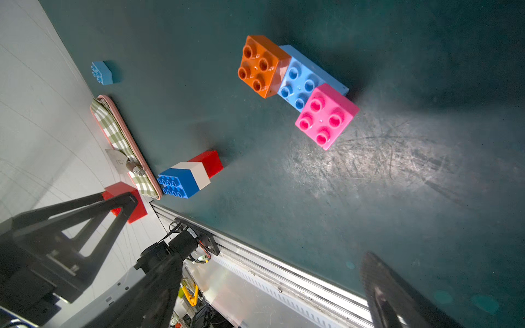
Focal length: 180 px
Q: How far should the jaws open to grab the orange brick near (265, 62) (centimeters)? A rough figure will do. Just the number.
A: 4
